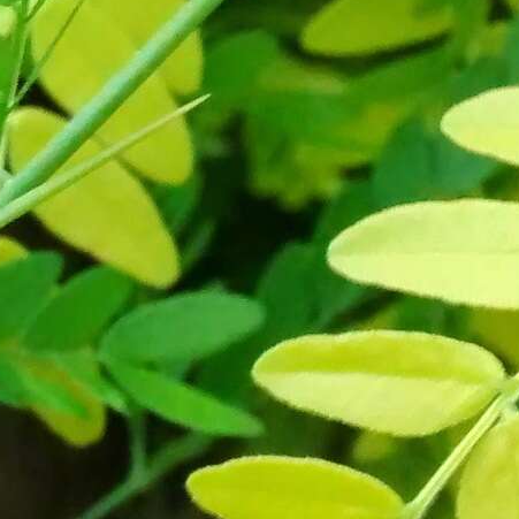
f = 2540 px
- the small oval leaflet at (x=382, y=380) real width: 0.4 inches
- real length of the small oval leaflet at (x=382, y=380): 0.9 inches
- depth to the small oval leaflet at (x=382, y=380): 9.5 inches
